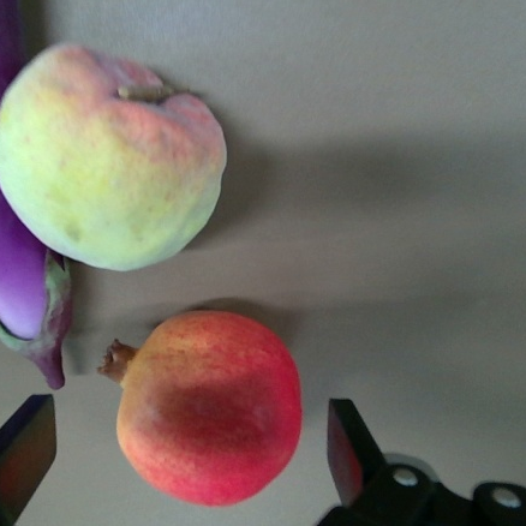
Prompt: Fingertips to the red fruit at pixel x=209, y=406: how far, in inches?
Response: 0.2in.

